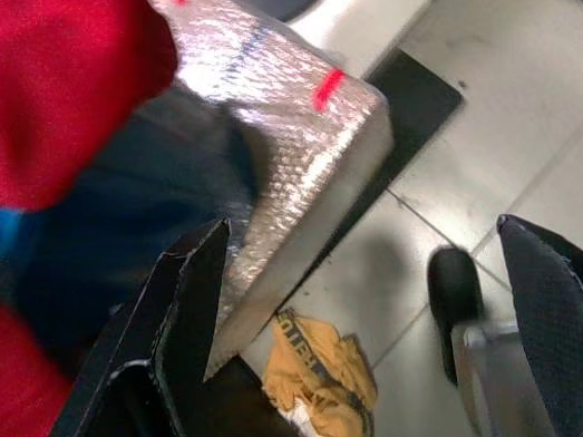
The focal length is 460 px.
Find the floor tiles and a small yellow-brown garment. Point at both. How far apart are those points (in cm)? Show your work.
Floor tiles: at (483, 132), depth ~ 66.6 cm
Small yellow-brown garment: at (320, 377), depth ~ 67.1 cm
Gap across the image ~ 43.4 cm
Depth gap = 67.1 - 66.6 = 0.5 cm
Distance = sqrt(gap across the image**2 + depth gap**2) = sqrt(43.4**2 + 0.5**2) = 43.4 cm
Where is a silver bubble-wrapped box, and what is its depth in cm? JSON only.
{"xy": [269, 99], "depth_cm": 48.2}
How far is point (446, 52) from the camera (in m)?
0.689
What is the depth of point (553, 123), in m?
0.657
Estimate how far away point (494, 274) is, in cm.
65.2
